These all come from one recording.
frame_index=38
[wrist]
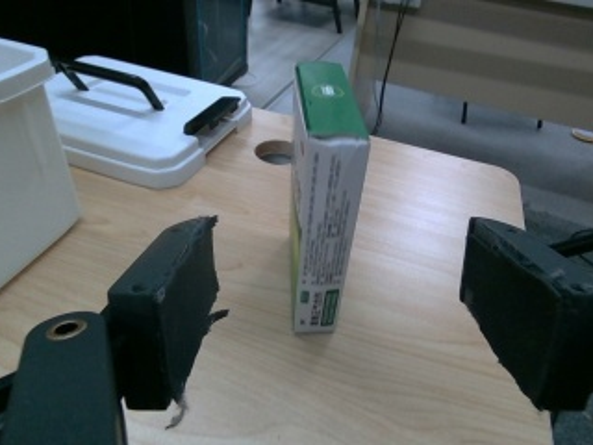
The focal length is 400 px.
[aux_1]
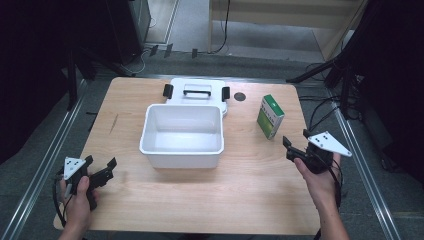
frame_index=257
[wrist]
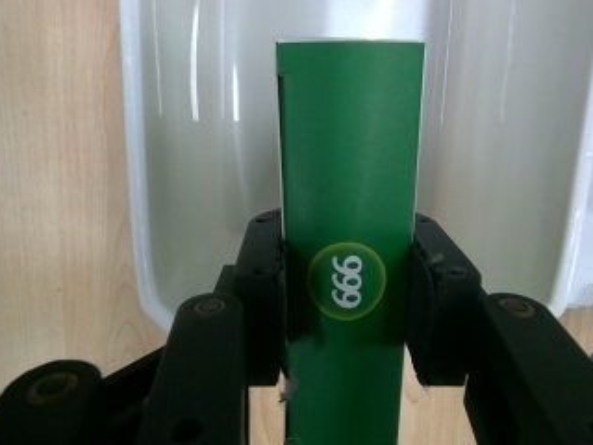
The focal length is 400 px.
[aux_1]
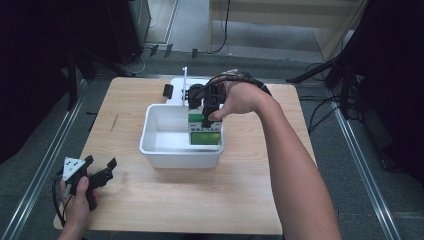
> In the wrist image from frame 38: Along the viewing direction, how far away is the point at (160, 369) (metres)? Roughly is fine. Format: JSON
{"estimate_m": 0.07}
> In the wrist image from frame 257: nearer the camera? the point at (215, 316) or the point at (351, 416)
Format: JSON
{"estimate": "point at (215, 316)"}
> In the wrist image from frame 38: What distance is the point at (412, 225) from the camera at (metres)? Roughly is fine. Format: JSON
{"estimate_m": 0.35}
